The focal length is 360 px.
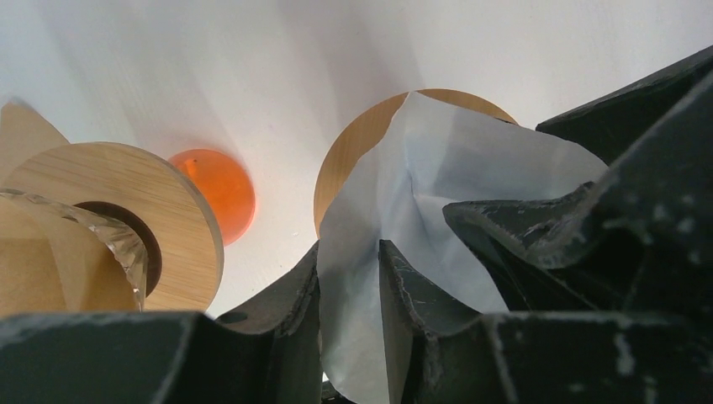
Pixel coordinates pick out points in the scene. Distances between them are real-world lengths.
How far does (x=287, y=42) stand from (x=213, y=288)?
0.21m

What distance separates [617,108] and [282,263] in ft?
0.95

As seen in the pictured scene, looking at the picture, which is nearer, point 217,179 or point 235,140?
point 217,179

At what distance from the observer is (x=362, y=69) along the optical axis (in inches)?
12.01

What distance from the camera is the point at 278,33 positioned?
0.30 meters

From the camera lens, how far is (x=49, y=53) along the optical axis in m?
0.30

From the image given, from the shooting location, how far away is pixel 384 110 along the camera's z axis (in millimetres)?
181

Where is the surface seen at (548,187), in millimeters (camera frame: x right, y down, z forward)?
(72, -6, 136)

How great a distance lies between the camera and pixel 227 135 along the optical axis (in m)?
0.32

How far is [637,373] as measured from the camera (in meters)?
0.03

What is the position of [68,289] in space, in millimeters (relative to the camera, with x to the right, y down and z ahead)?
(-101, 30, 125)

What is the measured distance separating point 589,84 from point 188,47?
343mm

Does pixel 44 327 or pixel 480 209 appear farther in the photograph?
pixel 480 209

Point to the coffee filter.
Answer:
(437, 185)

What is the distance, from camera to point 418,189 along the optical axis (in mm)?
156

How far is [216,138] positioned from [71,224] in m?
0.20

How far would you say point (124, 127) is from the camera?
1.028 ft

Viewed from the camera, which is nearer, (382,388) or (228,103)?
(382,388)
